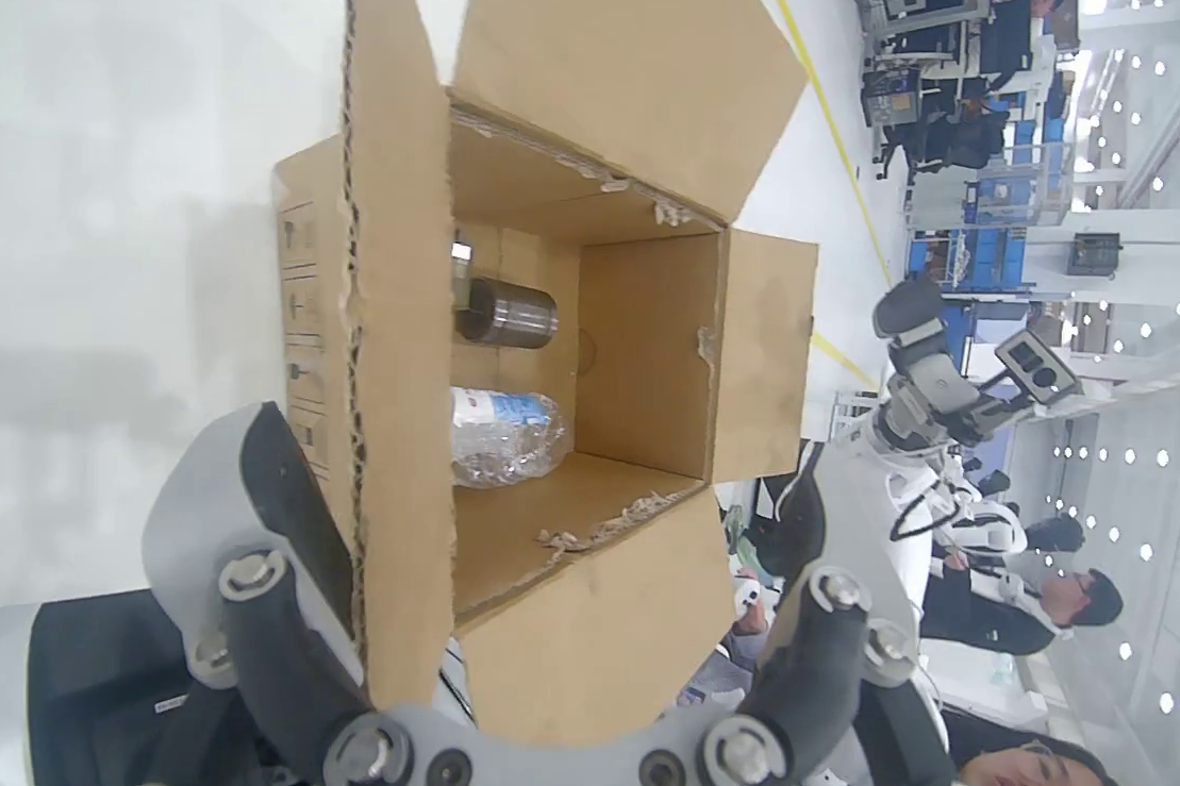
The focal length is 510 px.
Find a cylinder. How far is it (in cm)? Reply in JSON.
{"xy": [507, 316], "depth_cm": 39.4}
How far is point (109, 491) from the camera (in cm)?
25.6
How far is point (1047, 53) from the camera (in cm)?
427.0
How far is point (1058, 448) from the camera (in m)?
6.668
